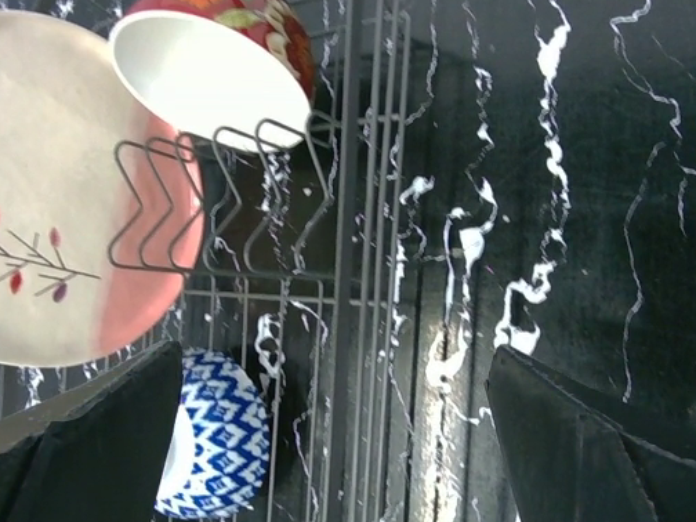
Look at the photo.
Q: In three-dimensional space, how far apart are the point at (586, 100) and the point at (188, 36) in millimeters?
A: roughly 207 mm
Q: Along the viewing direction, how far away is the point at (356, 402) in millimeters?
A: roughly 334 mm
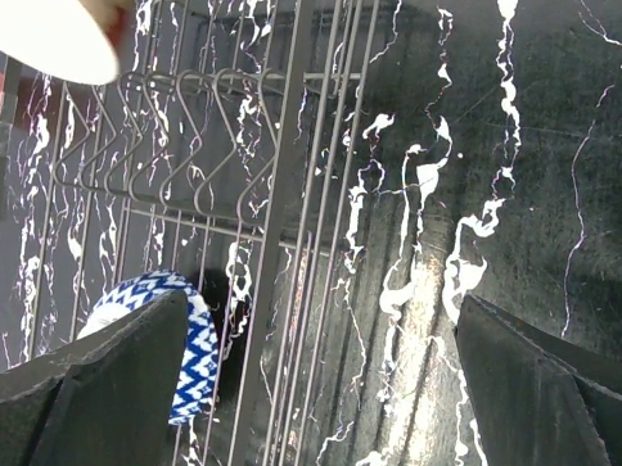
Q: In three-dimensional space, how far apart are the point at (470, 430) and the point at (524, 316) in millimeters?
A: roughly 71 mm
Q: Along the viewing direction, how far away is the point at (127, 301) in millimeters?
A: roughly 346 mm
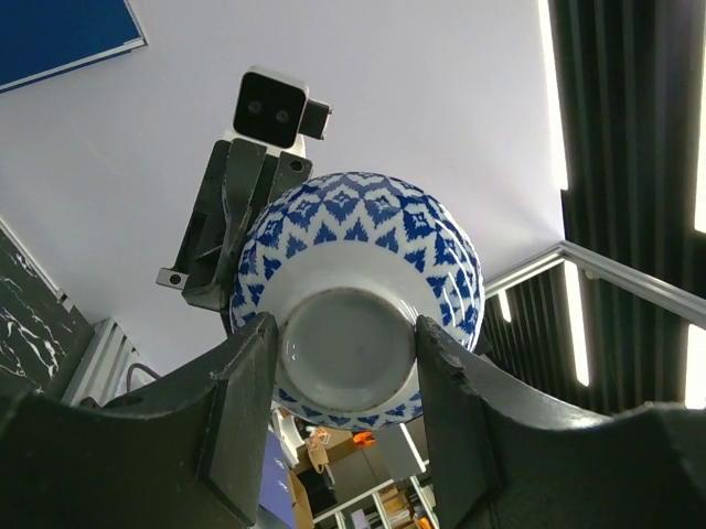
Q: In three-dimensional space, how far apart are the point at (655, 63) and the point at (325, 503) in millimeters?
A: roughly 3507 mm
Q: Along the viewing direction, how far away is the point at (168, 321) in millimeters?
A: roughly 807 mm
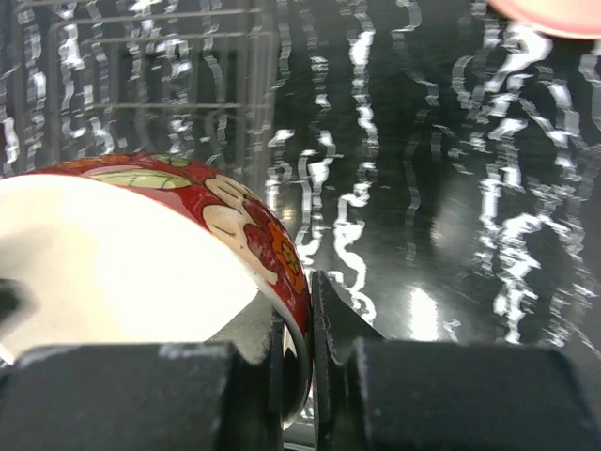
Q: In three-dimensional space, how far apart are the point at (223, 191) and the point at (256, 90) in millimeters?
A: roughly 261 mm
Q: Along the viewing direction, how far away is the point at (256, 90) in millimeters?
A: roughly 343 mm
